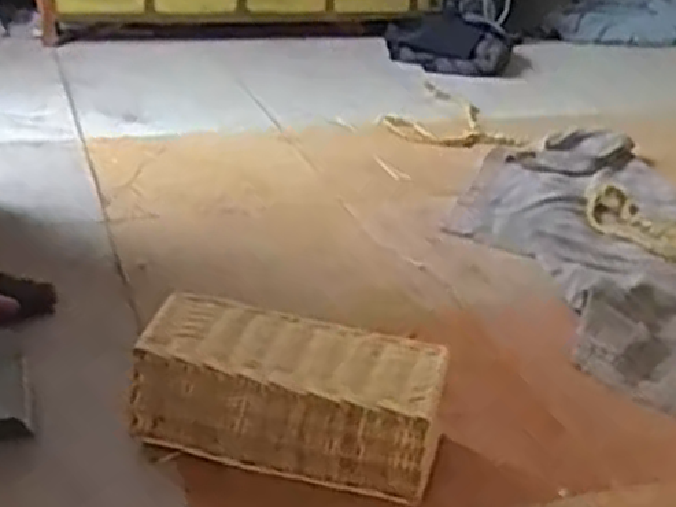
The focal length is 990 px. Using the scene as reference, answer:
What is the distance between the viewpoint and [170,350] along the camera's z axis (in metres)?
1.597

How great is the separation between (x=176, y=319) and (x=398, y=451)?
48.1cm

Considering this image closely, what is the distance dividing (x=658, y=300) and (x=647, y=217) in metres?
0.592

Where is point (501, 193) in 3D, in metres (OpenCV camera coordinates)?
(0.481, -0.173, 2.932)

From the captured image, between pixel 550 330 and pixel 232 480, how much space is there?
0.808 m

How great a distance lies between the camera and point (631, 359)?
2034mm

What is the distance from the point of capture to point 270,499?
5.175ft

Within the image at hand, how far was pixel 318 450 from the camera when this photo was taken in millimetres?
1584

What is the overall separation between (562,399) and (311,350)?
0.515 metres

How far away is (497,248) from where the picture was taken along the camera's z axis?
2.529m

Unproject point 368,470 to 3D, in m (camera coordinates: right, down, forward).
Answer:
(0.048, 0.349, 1.569)

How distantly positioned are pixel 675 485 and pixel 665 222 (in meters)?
1.239

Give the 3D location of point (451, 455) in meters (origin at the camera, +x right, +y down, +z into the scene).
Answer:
(0.195, 0.347, 1.681)

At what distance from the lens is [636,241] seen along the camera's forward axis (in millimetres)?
2620

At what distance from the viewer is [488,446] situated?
1.702 m

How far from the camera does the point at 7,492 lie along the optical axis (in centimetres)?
148.1

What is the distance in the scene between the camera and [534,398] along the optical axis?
184.6 cm
